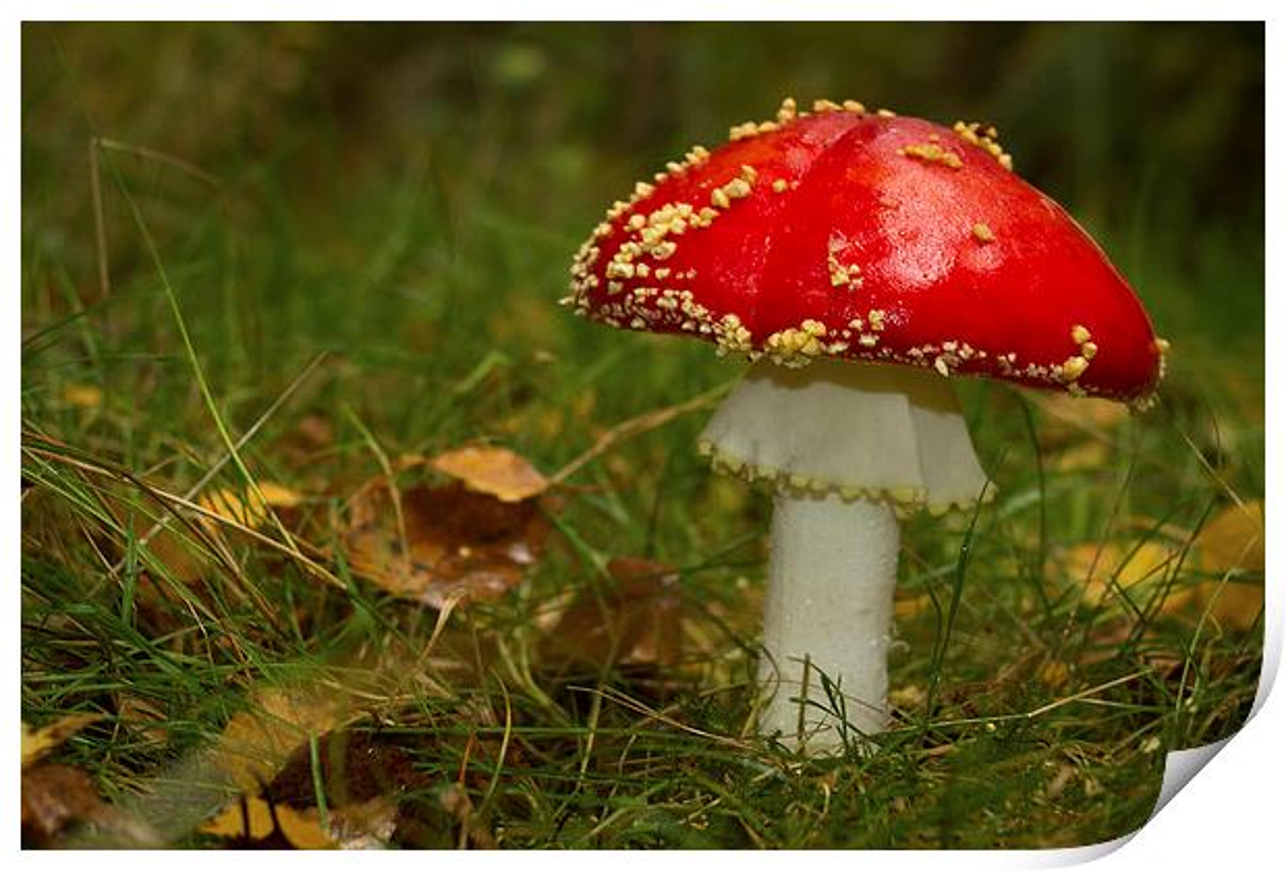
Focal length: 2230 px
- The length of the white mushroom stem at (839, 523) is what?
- 7.9 cm
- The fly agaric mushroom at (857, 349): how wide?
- 11.3 cm
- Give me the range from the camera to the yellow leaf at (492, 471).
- 51.5 cm
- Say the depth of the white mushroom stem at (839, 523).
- 45.8 cm
